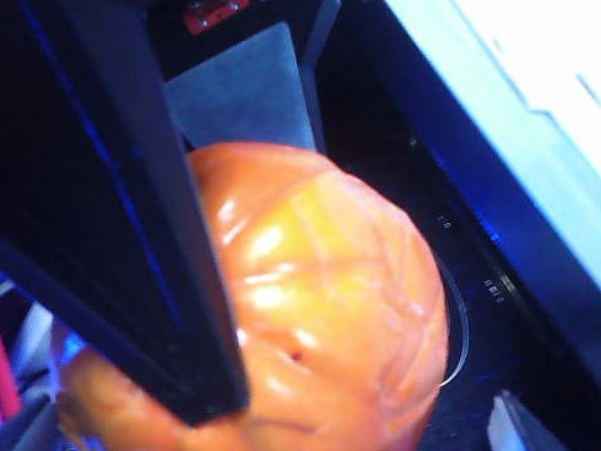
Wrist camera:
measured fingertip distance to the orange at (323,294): 2.2 centimetres
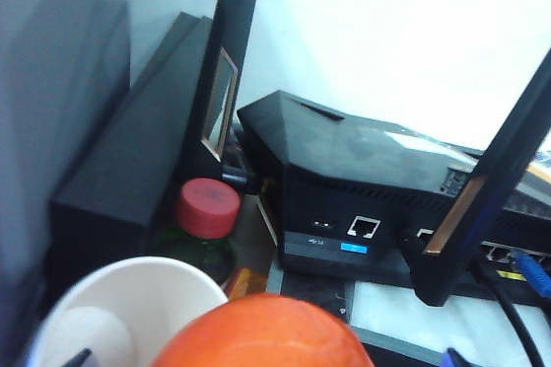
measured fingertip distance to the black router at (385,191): 15.5 centimetres
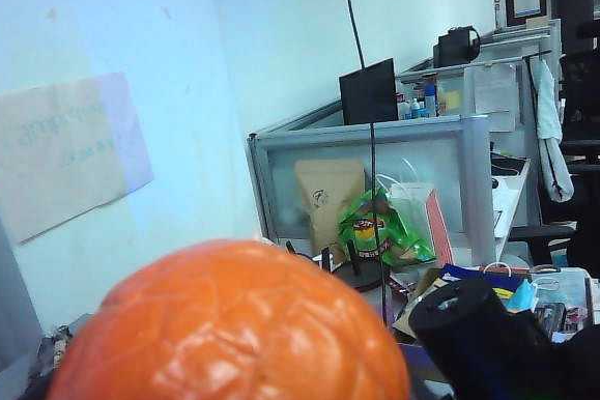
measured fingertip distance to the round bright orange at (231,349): 2.3 centimetres
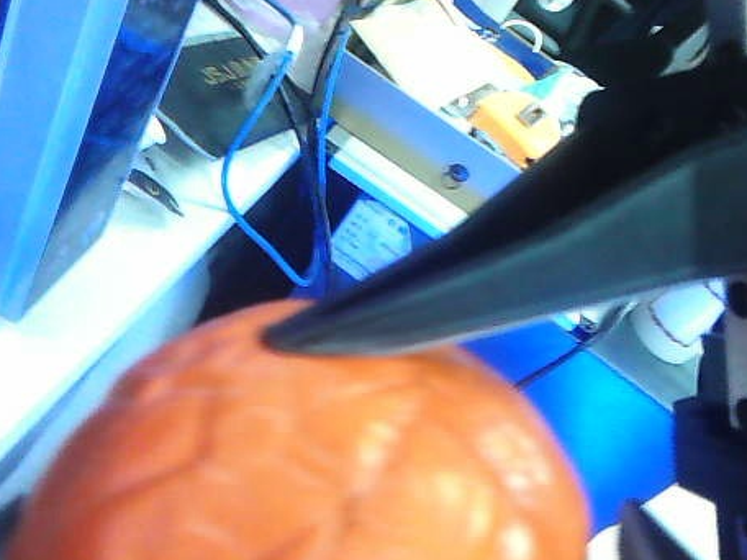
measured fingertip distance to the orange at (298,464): 2.2 centimetres
